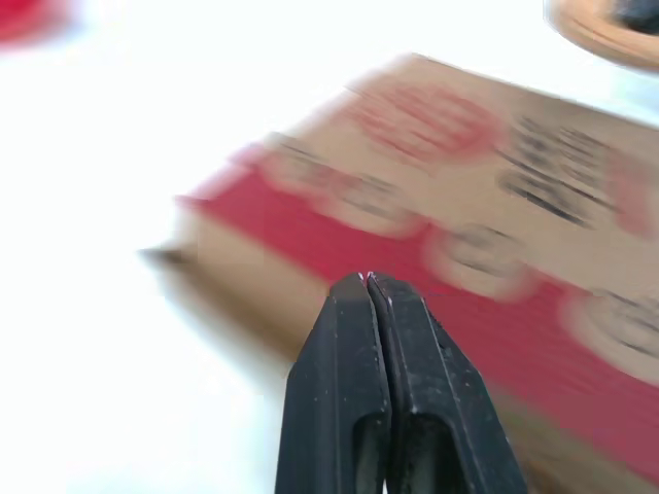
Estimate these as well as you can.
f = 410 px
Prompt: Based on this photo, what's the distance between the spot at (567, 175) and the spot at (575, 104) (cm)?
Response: 6.9

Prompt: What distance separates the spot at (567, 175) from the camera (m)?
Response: 0.184

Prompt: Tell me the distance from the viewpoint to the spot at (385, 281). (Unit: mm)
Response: 86

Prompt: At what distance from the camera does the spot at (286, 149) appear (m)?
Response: 0.191

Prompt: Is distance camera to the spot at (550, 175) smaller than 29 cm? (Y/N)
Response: Y

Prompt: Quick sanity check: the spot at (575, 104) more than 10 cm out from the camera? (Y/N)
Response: Y

